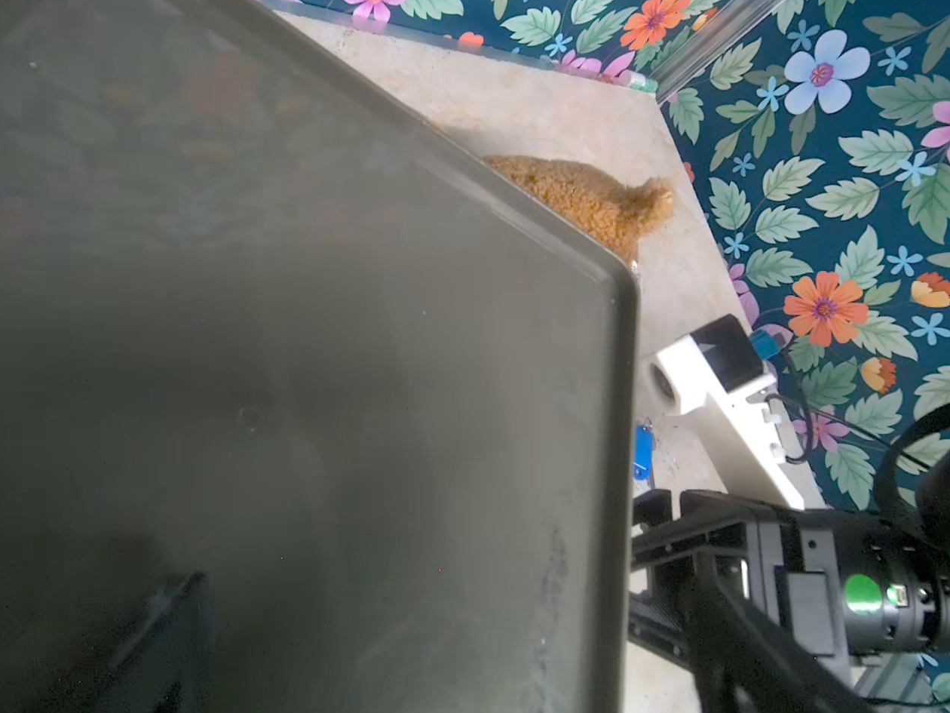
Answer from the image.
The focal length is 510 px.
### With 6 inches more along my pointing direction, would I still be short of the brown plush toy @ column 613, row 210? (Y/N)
Y

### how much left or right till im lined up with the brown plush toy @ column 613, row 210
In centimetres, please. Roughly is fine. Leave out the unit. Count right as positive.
+10

